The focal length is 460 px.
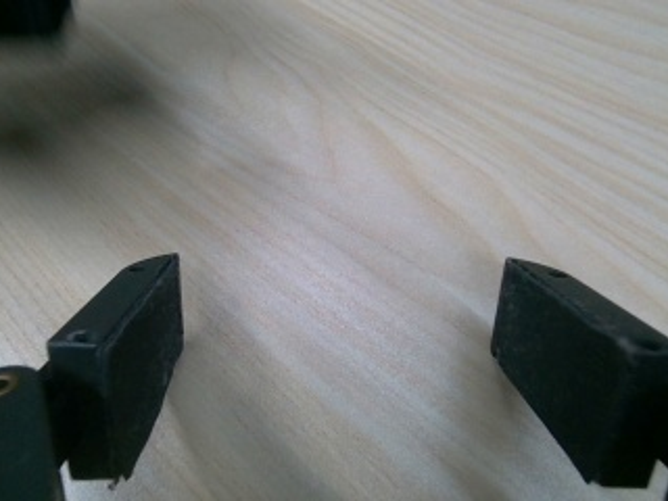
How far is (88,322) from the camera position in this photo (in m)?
0.061

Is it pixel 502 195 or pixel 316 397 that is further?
pixel 502 195

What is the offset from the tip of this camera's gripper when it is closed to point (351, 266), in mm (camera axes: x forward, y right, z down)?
(4, 6, -2)

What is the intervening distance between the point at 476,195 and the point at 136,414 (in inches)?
4.07

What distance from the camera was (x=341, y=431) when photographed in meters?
0.097

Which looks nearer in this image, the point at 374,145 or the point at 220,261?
the point at 220,261

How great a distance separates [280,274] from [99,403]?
0.199 ft

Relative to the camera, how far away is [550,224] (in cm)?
12.8

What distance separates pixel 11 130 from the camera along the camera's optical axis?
13.1 cm

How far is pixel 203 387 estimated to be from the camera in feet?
0.324

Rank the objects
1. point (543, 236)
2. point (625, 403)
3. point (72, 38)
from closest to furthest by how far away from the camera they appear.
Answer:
point (625, 403)
point (543, 236)
point (72, 38)

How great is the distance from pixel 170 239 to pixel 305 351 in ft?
0.153

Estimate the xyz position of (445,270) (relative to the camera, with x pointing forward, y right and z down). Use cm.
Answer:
(11.8, 2.8, 0.5)

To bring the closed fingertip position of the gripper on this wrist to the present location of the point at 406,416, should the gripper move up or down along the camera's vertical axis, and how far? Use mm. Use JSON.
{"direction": "down", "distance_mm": 29}

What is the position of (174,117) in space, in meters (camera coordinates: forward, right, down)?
(0.137, -0.050, -0.041)

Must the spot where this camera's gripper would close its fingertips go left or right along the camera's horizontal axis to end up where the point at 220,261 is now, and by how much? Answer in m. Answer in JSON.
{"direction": "left", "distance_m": 0.028}

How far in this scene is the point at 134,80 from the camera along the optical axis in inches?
5.69

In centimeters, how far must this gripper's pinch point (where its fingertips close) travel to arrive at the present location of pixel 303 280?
0.7

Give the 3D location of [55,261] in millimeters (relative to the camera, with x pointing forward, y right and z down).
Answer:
(110, -72, 3)

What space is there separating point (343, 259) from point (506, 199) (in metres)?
0.051

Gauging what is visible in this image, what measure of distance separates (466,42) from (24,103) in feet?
0.496

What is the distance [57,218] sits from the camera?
4.60 inches

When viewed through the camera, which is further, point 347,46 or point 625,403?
point 347,46

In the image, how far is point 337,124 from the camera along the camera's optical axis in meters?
0.141

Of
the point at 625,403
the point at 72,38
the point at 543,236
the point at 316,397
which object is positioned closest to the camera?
the point at 625,403

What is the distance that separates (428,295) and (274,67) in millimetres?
92

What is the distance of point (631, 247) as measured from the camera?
0.414 ft
